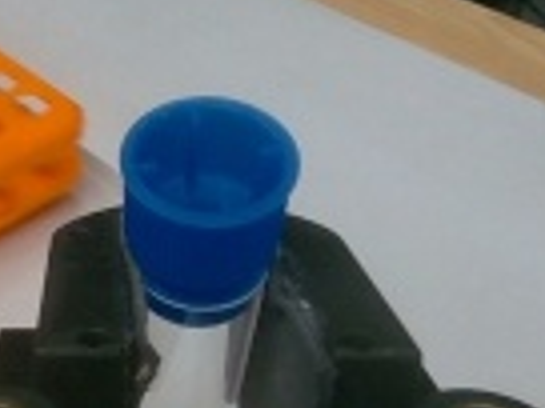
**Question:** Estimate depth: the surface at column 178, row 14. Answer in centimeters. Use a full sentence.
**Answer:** The surface at column 178, row 14 is at a depth of 49.2cm.

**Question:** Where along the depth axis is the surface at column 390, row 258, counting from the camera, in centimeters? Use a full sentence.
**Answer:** From the viewpoint of this photo, the surface at column 390, row 258 is 35.6cm away.

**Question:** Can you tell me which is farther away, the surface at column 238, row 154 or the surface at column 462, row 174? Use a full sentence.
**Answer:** Measured from the camera, the farther of the surface at column 238, row 154 and the surface at column 462, row 174 is the surface at column 462, row 174.

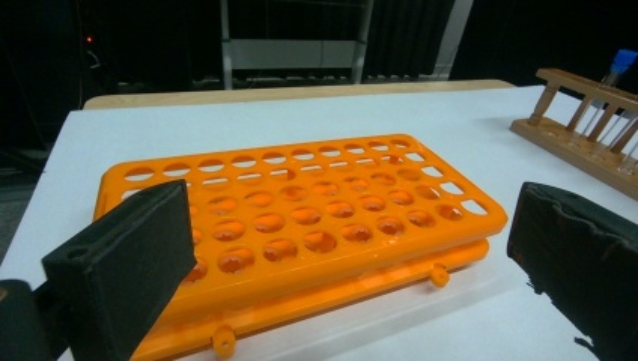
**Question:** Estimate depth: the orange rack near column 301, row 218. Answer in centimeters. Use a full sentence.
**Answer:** The orange rack near column 301, row 218 is at a depth of 19.7cm.

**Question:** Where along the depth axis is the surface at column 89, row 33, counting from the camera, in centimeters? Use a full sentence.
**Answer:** From the viewpoint of this photo, the surface at column 89, row 33 is 160.0cm away.

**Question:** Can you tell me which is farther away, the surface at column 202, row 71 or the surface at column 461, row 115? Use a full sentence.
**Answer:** Measured from the camera, the farther of the surface at column 202, row 71 and the surface at column 461, row 115 is the surface at column 202, row 71.

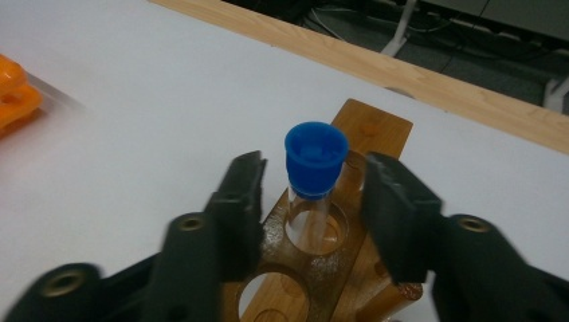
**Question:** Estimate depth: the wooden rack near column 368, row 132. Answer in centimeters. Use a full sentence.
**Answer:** The wooden rack near column 368, row 132 is at a depth of 13.7cm.

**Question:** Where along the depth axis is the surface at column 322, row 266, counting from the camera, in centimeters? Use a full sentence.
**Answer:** From the viewpoint of this photo, the surface at column 322, row 266 is 9.6cm away.

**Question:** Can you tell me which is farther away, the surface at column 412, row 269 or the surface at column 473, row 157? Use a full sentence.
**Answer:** Measured from the camera, the farther of the surface at column 412, row 269 and the surface at column 473, row 157 is the surface at column 473, row 157.

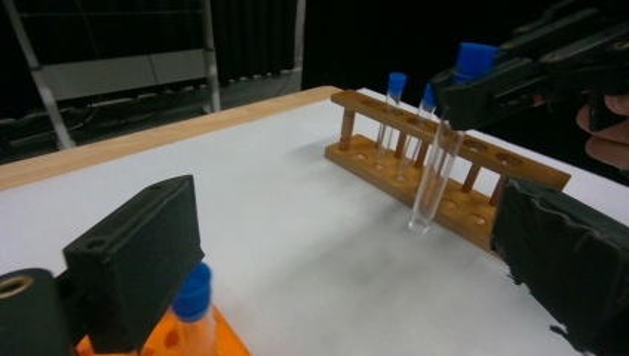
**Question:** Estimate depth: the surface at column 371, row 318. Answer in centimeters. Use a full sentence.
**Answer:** The surface at column 371, row 318 is at a depth of 23.6cm.

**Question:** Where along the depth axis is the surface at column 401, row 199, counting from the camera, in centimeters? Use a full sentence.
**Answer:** From the viewpoint of this photo, the surface at column 401, row 199 is 35.3cm away.

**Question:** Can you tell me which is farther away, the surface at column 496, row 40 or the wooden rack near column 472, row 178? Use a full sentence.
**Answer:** Measured from the camera, the farther of the surface at column 496, row 40 and the wooden rack near column 472, row 178 is the surface at column 496, row 40.

